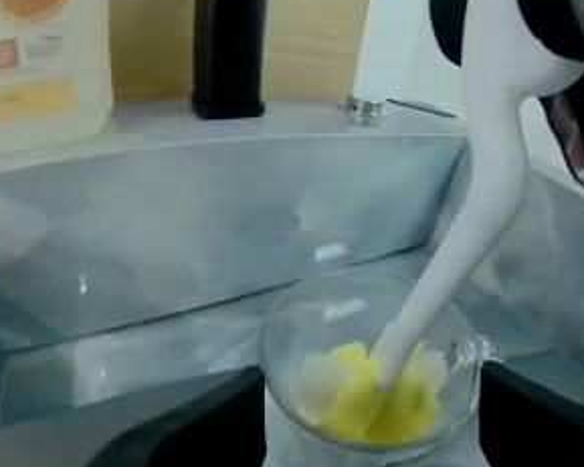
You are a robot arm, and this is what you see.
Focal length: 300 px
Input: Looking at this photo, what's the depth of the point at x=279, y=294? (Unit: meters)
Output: ~0.258 meters.
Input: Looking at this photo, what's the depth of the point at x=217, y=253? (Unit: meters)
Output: ~0.219 meters.
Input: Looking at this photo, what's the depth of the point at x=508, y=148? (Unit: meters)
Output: ~0.059 meters.
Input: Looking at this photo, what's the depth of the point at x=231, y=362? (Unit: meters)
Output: ~0.206 meters.
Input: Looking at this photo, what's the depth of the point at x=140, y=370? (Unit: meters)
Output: ~0.199 meters.
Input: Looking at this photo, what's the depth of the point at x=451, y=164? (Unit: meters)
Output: ~0.256 meters.
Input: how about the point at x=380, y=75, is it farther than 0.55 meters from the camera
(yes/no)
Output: No.
